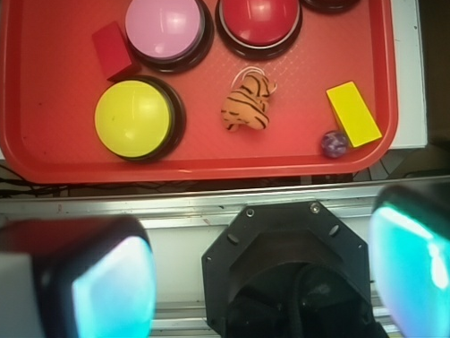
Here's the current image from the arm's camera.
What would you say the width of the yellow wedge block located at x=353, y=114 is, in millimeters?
Roughly 33 mm.
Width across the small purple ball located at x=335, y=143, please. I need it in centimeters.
Something like 2.6 cm.
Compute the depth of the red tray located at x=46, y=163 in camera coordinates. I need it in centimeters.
Close to 28.5 cm.
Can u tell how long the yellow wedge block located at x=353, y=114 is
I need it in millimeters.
It comes to about 63 mm.
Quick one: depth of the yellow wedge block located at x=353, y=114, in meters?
The yellow wedge block located at x=353, y=114 sits about 0.290 m away.
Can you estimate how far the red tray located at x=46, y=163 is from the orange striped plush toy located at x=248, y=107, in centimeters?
Straight line: 21.6 cm.
